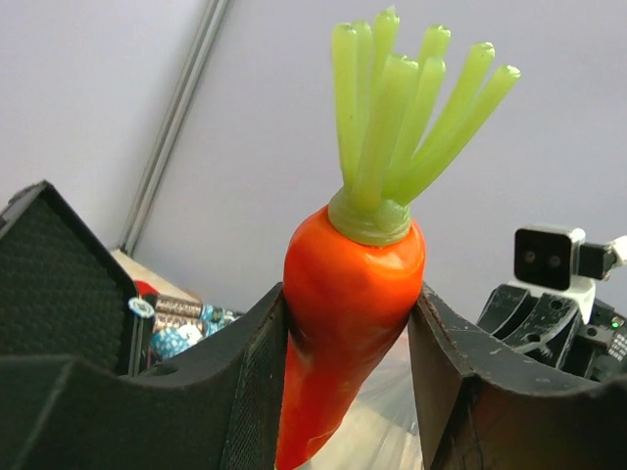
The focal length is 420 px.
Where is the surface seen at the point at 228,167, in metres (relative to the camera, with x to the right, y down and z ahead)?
(-0.167, -0.134, 0.863)

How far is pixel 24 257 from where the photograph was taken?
19.18 inches

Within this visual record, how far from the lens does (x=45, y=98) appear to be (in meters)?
0.650

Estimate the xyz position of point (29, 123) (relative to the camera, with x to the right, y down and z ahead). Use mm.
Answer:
(-411, -162, 651)

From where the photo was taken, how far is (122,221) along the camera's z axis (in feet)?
3.070

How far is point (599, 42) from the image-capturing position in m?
0.612

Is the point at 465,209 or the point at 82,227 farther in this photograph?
the point at 465,209

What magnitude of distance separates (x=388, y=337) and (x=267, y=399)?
4.0cm

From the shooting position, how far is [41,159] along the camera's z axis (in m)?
0.696

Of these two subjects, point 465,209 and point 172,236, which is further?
point 172,236

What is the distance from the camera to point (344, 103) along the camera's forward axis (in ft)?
0.317

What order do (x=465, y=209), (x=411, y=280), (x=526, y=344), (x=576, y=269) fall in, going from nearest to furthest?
(x=411, y=280)
(x=526, y=344)
(x=576, y=269)
(x=465, y=209)

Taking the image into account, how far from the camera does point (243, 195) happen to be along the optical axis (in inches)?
33.88

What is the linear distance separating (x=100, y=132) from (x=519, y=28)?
72.5 cm

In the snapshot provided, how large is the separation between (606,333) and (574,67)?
0.554 m

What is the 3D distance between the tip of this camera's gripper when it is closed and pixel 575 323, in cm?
18.6

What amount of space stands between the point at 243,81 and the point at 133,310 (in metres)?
0.466

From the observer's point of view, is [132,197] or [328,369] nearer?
[328,369]

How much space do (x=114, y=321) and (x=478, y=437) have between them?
0.614 meters

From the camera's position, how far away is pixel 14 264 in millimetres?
460

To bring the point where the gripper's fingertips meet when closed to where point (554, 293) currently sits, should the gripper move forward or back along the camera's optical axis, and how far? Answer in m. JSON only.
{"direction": "forward", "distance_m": 0.128}

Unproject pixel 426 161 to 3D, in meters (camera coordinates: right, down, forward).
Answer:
(0.027, -0.018, 0.100)

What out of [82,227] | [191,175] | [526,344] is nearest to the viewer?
[526,344]

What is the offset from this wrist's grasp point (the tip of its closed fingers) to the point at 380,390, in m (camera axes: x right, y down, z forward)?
(0.116, 0.279, 0.654)

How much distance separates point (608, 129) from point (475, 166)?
0.690 feet

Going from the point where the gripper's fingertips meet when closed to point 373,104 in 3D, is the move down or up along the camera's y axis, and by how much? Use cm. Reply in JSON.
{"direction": "up", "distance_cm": 4.8}

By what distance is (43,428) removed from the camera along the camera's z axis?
36mm
